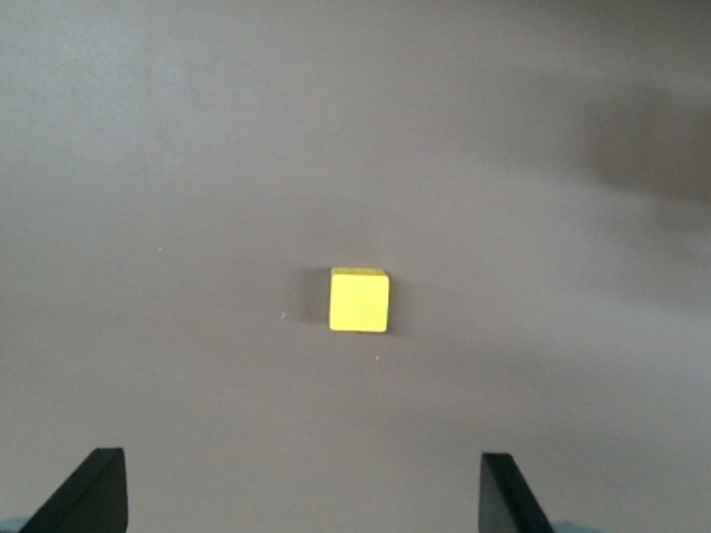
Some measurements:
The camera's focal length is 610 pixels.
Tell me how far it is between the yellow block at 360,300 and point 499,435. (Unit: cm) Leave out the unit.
20.0
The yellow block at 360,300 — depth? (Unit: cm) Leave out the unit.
52.2
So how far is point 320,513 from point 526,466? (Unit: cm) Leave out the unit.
20.5
